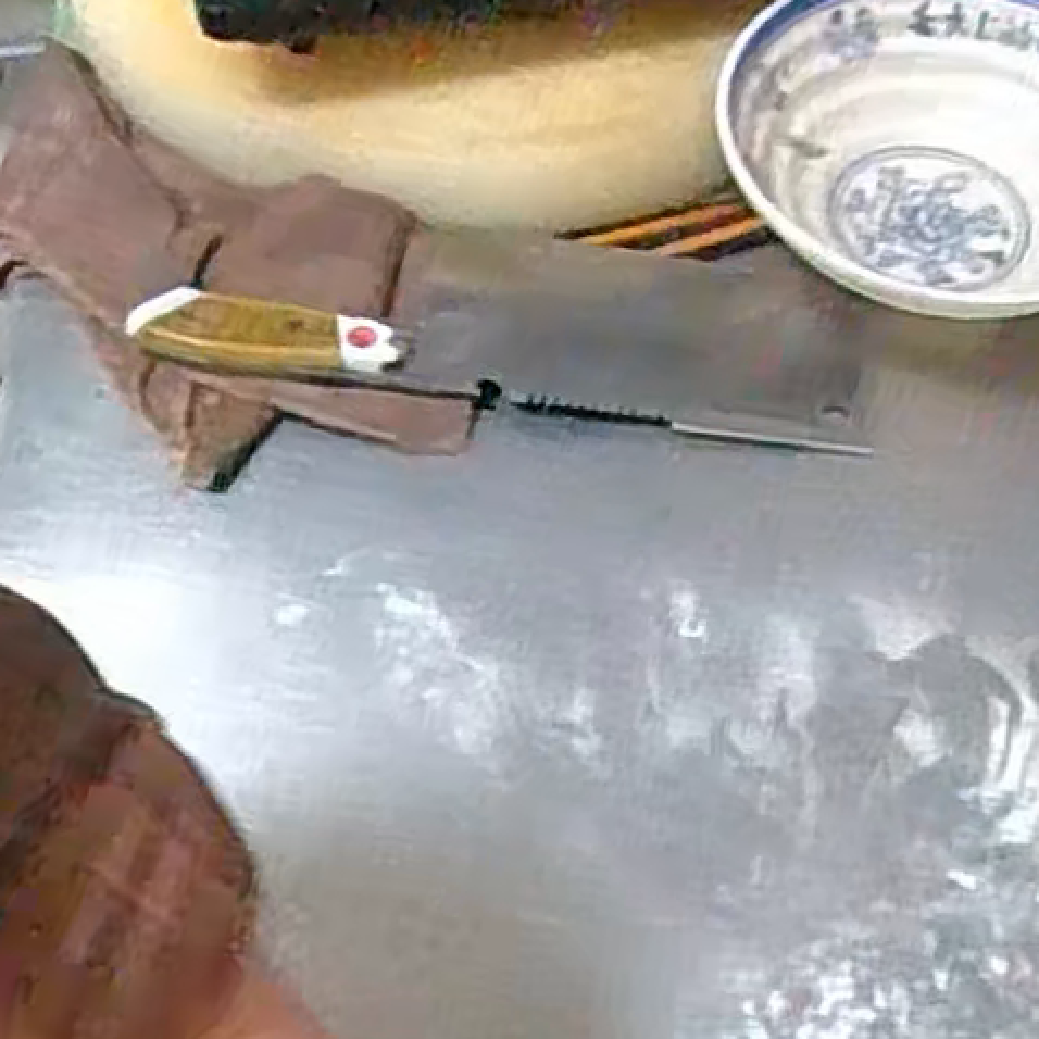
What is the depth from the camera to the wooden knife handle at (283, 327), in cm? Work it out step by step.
Edge pixels: (128, 312), (403, 360)
Physical size parallel to the image plane ~ 11.6 cm
Size in pixels = sqrt((403 - 128)**2 + (360 - 312)**2) = 279 px
Focal length ~ 1460 px
Depth = focal length * physical size / size in pixels = 1460 * 11.6 / 279 = 60.7 cm
